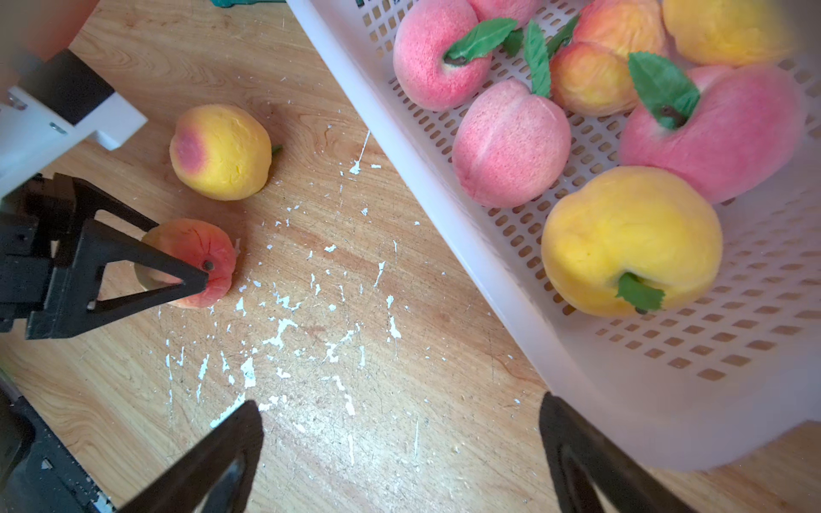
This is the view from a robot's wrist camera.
What side-to-side motion aligns the claw with the peach @ <511, 145>? Give it in m. Round it.
Answer:
0.06 to the right
What side-to-side motion aligns the claw with the pale basket @ <694, 381>? Give it in m. Round it.
Answer:
0.11 to the right
How far should the end effector advance along its axis to be level with the peach @ <511, 145>? Give it in m. Round it.
Answer:
0.12
Up-down offset from the TCP line to the peach @ <511, 145>, per the wrist camera? Give it in m. Round it.
Answer:
0.06 up
